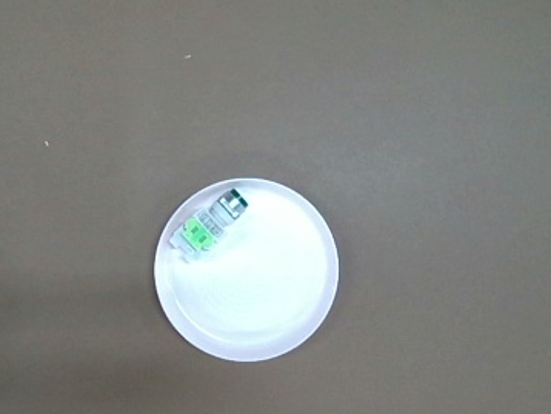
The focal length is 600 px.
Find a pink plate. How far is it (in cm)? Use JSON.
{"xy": [270, 294], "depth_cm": 61.4}
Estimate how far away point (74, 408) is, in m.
0.636
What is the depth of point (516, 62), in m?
0.585
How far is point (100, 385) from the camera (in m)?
0.633
